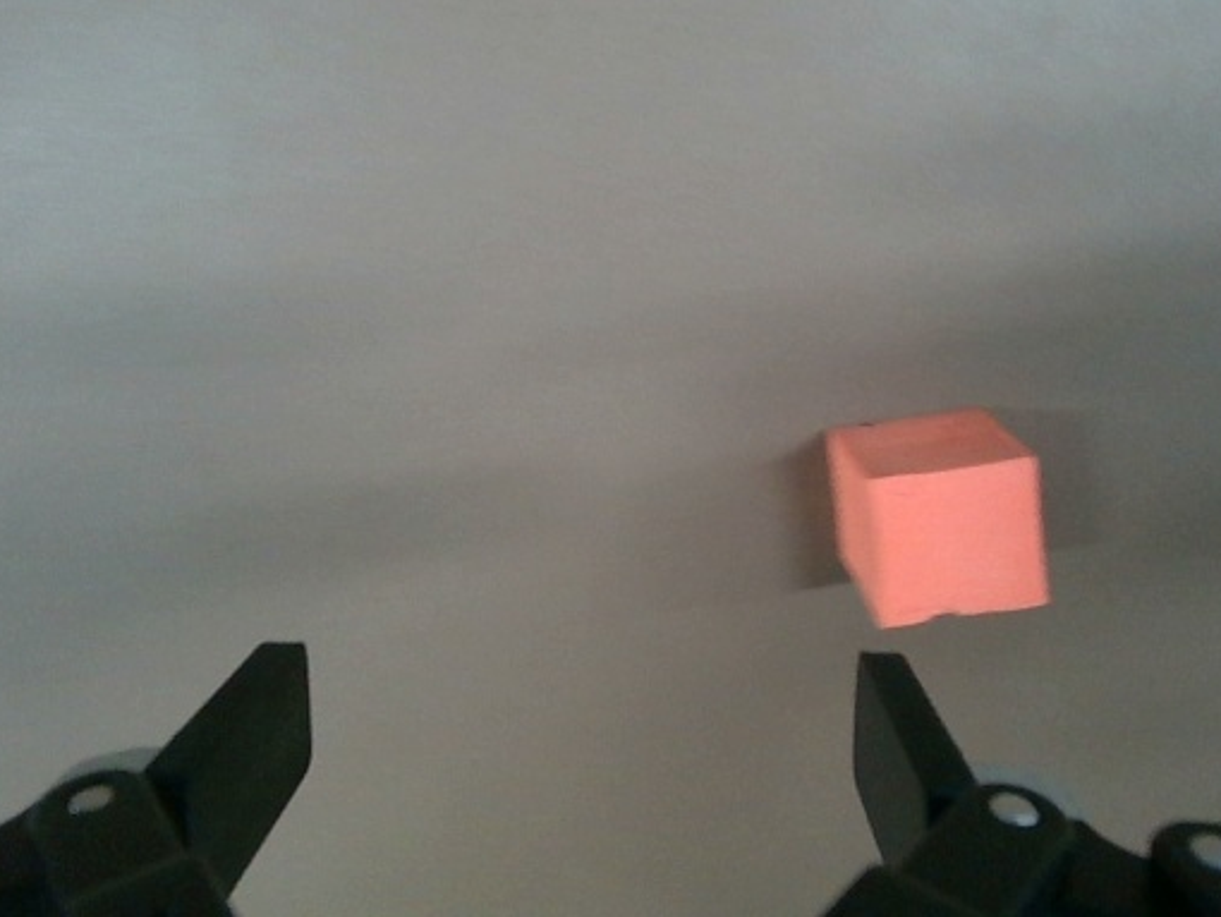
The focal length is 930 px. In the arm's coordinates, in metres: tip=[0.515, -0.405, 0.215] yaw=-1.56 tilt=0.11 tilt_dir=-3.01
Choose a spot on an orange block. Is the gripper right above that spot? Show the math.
Orange block: at (939, 527)
Where the gripper would land: (608, 403)
Gap right in the picture ≈ 0.115 m
Gap up in the picture ≈ -0.032 m
Picture right, in the arm's axes = (cos(yaw), sin(yaw)) = (cos(-1.56), sin(-1.56)) = (0.011, -1.000)
Picture up, in the arm's axes = (-sin(yaw), cos(yaw)) = (1.000, 0.011)
Move = gap right × picture right + gap up × picture up = 0.115 × (0.011, -1.000) + (-0.032) × (1.000, 0.011) = (-0.031, -0.115) m
Goal = tip + move = (0.515, -0.405) + (-0.031, -0.115) = (0.484, -0.520) m
Distance to move = √((-0.031)² + (-0.115)²) = 0.119 m
Lined up (within 0.02 m)? 0.119 ≥ 0.02, so no
